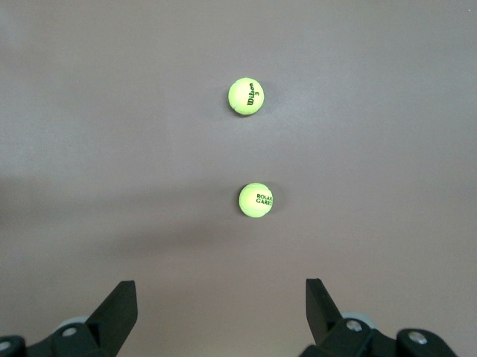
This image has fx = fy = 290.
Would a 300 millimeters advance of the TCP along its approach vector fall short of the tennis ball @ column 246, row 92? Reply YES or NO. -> YES.
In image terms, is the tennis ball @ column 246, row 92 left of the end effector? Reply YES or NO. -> NO.
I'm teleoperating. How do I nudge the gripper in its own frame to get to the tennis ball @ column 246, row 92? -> Right 26 millimeters, then up 176 millimeters, then forward 387 millimeters.
